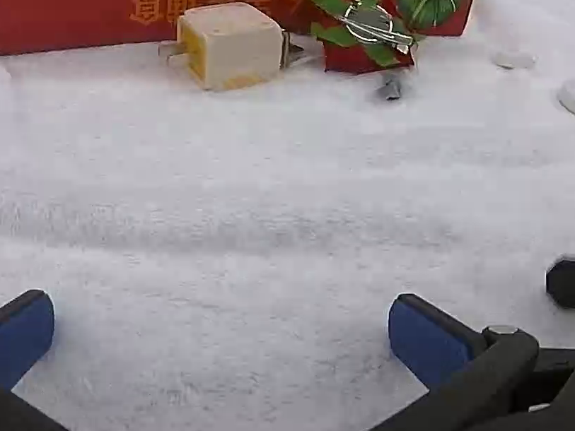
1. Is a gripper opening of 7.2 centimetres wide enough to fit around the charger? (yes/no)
Yes
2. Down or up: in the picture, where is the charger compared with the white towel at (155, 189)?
Up
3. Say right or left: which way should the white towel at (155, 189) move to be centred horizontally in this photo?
Right
